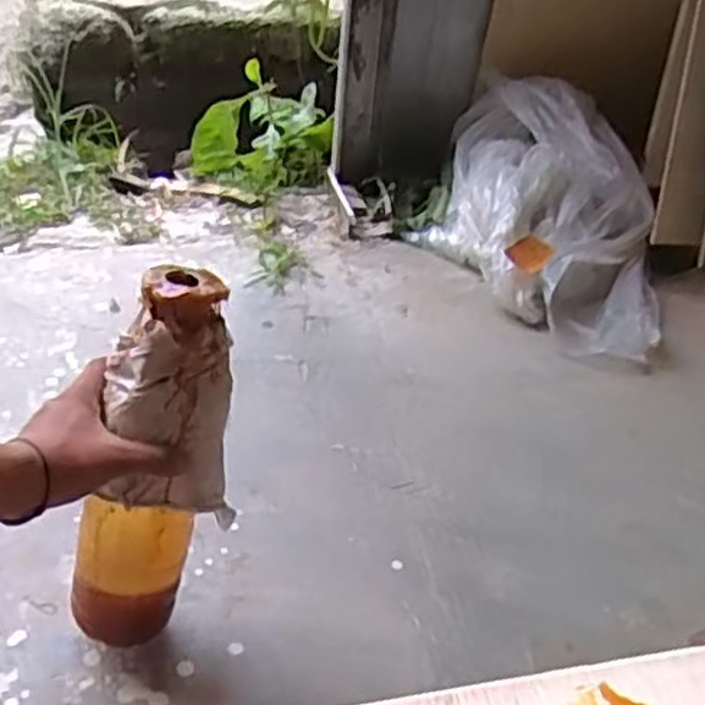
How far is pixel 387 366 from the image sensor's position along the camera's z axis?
1.101 m

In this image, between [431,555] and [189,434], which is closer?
[189,434]

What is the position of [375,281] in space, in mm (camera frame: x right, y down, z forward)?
(32, -101, 1279)

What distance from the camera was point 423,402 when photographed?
3.427 ft

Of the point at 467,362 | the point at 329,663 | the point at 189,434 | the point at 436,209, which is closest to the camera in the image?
the point at 189,434

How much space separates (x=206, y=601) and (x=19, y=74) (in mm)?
1259

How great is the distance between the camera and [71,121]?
157.9 cm

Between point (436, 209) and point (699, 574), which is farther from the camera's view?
point (436, 209)

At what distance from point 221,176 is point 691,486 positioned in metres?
0.891

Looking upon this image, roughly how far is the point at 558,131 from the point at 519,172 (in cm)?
9.7

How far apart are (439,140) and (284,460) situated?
0.755 meters

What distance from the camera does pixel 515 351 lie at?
1161 mm

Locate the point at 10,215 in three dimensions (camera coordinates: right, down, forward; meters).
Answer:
(-0.530, -0.213, 1.353)

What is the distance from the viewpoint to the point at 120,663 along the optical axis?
716mm

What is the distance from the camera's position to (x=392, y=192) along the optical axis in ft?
4.808

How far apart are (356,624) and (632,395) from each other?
20.15 inches

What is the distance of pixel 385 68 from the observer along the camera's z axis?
4.663ft

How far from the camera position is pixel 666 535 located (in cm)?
90.5

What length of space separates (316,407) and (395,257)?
1.283 ft

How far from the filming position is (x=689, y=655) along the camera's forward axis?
585 mm

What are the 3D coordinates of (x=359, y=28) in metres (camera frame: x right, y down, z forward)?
(0.010, -0.502, 1.397)

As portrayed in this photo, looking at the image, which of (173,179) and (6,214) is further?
(173,179)

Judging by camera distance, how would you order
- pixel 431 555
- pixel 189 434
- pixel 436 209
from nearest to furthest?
pixel 189 434, pixel 431 555, pixel 436 209
